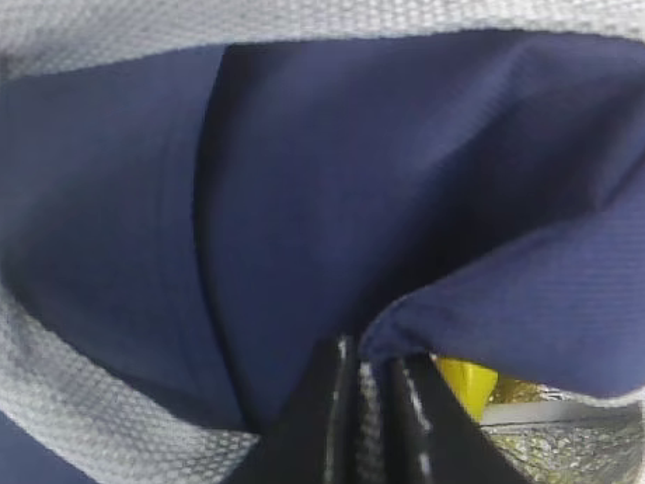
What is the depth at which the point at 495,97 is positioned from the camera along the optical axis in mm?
120

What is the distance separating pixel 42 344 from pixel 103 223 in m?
0.03

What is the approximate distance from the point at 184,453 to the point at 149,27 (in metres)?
0.08

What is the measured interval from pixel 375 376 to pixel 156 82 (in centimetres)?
6.5

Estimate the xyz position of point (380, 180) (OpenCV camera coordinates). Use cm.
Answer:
(1.0, -1.1, 12.2)

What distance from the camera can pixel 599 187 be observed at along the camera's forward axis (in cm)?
11.9

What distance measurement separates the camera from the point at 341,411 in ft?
0.31

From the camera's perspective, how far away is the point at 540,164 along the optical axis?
0.12 m

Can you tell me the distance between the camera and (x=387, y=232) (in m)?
0.12

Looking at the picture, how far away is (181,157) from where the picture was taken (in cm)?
12.6

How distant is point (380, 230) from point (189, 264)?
3.6 centimetres

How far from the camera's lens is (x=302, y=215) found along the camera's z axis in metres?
0.12

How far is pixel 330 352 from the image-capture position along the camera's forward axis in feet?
0.36

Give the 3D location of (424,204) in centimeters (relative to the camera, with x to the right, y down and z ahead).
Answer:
(1.8, -0.7, 12.4)

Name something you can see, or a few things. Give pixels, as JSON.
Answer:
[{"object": "banana", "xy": [466, 383]}]
